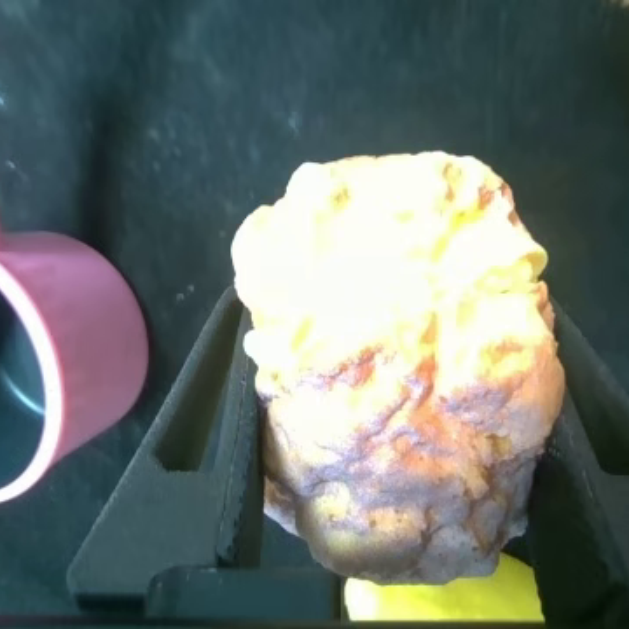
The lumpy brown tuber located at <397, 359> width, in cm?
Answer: 5.2
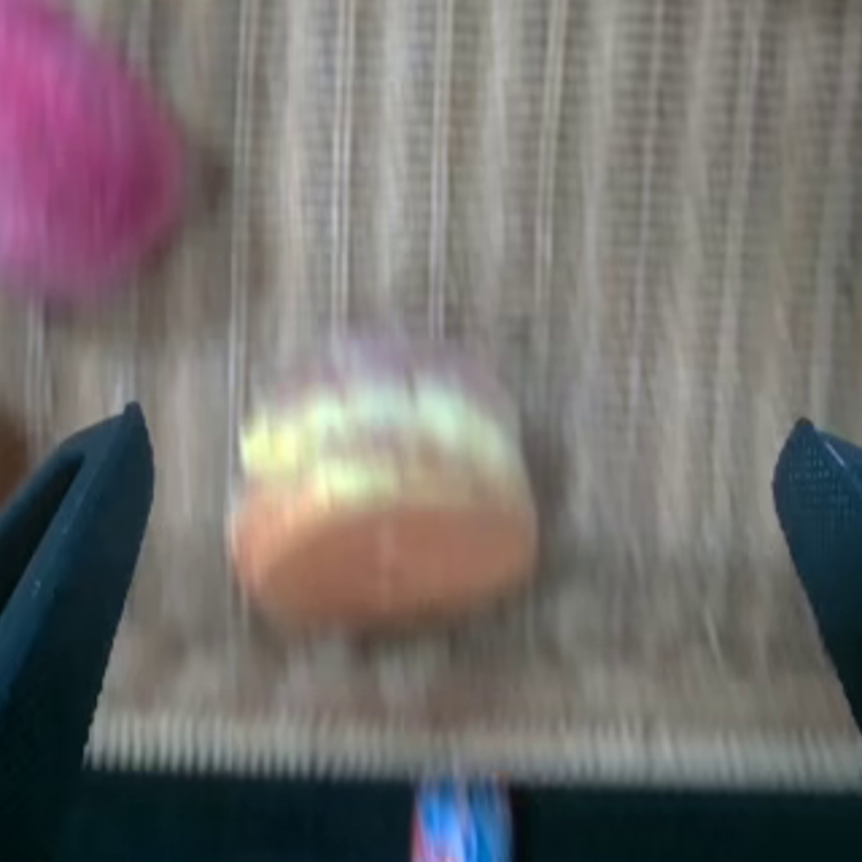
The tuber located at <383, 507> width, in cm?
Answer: 6.8
